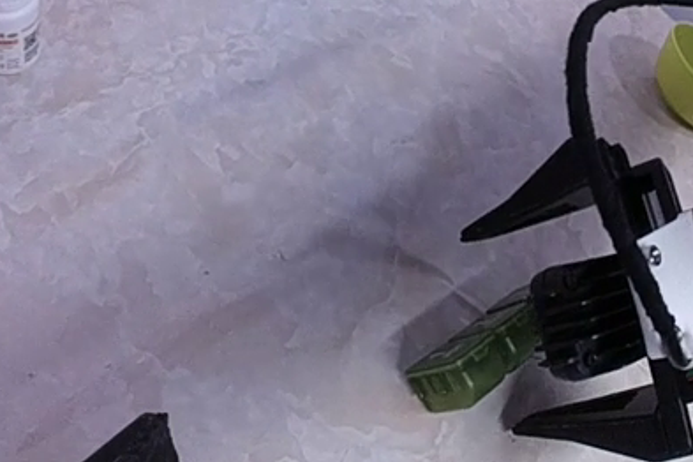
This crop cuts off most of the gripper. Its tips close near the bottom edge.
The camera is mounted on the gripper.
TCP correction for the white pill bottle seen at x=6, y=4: Left 7.6 inches / up 1.6 inches
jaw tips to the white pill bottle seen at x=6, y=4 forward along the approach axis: 6.8 inches
